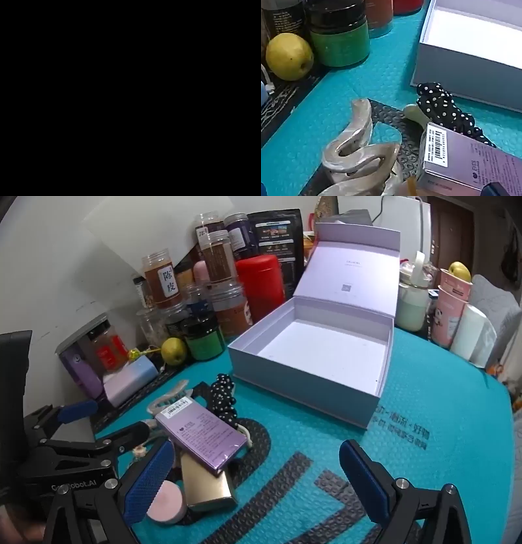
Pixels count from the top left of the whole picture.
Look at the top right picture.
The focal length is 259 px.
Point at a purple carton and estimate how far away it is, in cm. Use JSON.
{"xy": [473, 168], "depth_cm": 15.4}
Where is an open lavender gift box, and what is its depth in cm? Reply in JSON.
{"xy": [498, 49], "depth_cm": 34.3}
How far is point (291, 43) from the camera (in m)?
0.274
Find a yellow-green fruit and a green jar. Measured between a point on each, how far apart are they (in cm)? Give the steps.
Yellow-green fruit: pixel (289, 56), depth ≈ 27.0 cm
Green jar: pixel (339, 32), depth ≈ 27.8 cm
Offset in the image plane ≈ 6.1 cm
Depth offset = 27.8 − 27.0 = 0.8 cm
Straight-line distance = √(offset in the image plane² + depth offset²) = √(6.1² + 0.8²) = 6.2 cm
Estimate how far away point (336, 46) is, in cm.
28.8
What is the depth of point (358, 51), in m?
0.303
